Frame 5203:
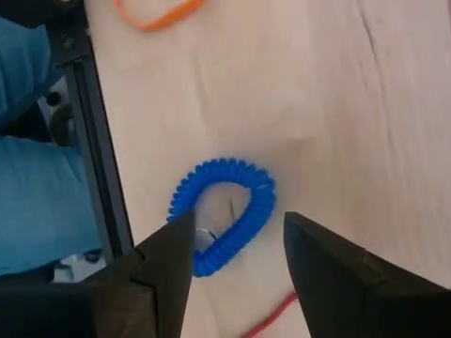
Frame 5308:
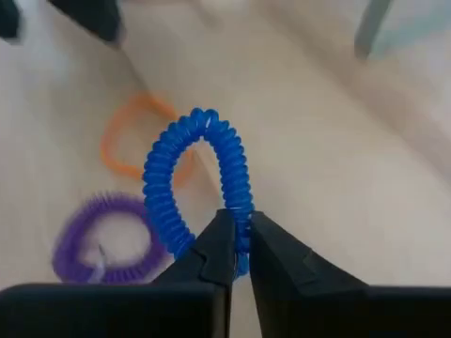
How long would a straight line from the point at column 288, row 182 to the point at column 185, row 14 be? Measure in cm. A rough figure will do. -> 18 cm
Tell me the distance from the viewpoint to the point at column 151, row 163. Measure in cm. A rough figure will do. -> 11 cm
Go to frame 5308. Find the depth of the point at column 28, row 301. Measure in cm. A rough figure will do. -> 3 cm
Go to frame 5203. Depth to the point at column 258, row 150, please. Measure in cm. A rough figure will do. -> 13 cm
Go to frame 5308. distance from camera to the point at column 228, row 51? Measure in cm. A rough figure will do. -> 23 cm
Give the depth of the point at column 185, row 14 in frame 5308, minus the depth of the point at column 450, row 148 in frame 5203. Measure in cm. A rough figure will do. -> 14 cm
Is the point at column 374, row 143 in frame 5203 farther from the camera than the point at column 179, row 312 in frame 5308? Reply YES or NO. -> YES
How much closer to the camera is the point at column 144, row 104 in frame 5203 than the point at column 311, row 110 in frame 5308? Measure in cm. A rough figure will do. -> 5 cm
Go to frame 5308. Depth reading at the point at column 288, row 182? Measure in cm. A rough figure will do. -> 17 cm
